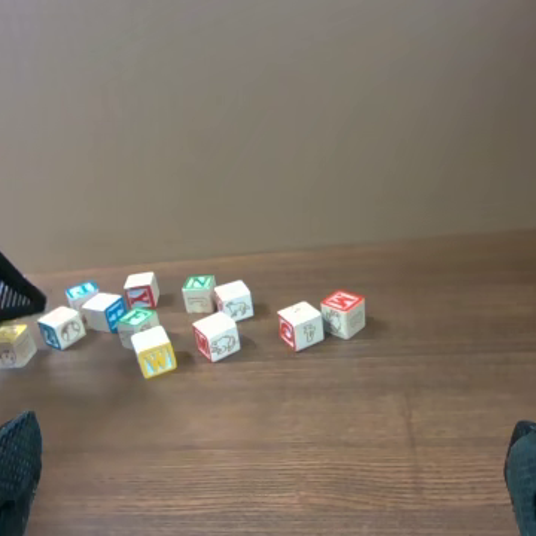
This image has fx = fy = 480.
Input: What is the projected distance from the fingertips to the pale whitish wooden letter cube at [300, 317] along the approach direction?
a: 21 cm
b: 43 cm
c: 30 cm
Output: c
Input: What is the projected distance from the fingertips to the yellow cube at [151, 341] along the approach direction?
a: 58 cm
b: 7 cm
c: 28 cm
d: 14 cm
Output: c
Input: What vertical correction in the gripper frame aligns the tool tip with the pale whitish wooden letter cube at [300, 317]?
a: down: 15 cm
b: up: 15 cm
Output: a
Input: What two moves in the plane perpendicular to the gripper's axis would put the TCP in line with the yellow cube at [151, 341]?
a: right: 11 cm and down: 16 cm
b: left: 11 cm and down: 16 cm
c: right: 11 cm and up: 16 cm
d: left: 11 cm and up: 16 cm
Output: b
